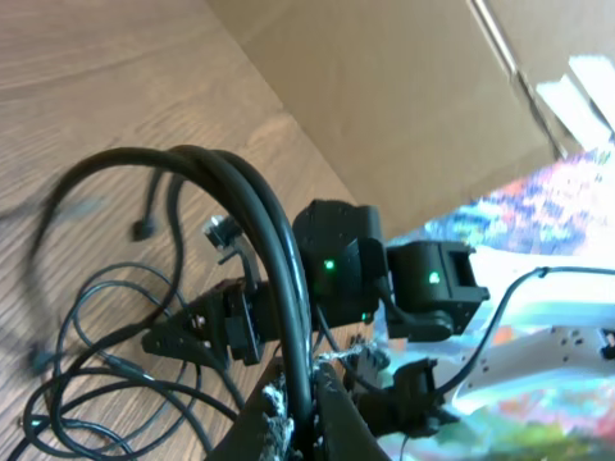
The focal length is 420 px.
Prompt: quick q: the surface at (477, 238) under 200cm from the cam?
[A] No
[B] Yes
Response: B

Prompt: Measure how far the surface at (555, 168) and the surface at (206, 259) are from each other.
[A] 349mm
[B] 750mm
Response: B

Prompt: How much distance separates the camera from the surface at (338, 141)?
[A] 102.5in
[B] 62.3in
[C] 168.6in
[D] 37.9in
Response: D

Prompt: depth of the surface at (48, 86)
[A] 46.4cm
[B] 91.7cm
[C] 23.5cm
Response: A

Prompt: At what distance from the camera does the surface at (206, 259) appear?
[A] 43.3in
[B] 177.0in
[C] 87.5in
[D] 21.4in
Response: D

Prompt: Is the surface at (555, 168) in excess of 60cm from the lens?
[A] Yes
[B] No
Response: A

